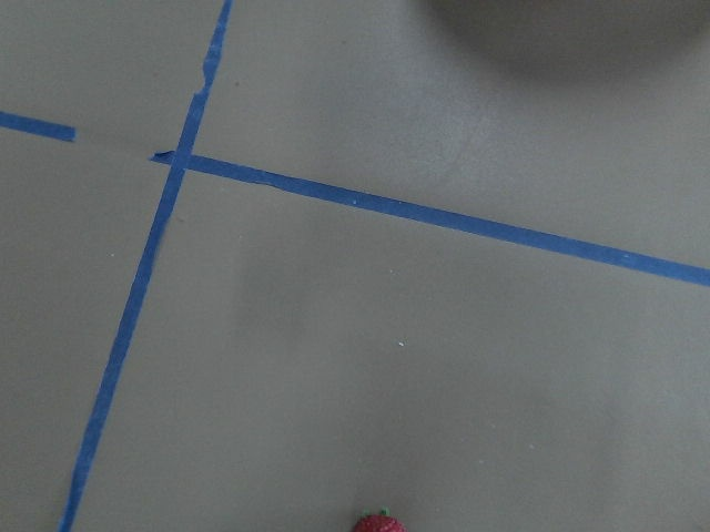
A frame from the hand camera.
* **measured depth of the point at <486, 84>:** 33 centimeters.
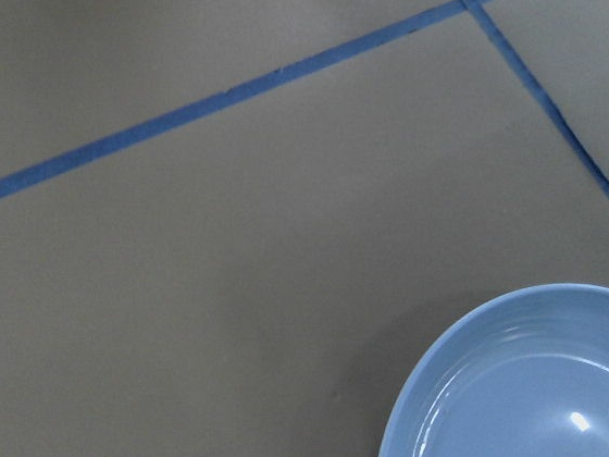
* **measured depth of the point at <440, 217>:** 27 centimeters.
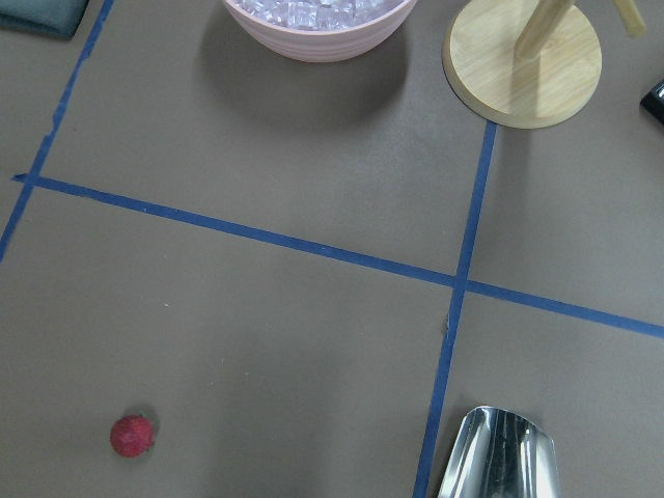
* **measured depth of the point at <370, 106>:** 46 centimeters.
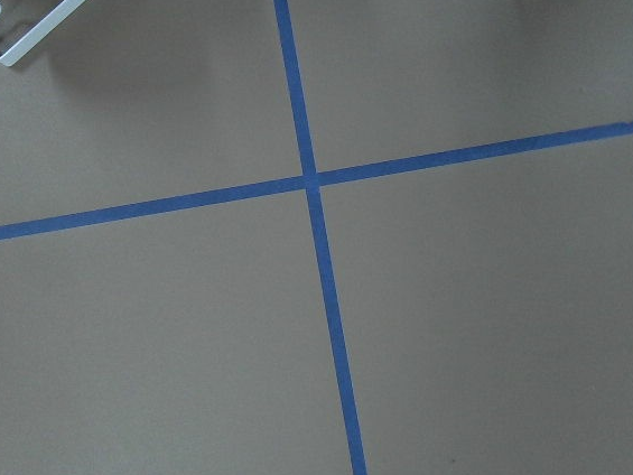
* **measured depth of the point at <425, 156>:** 38 centimeters.
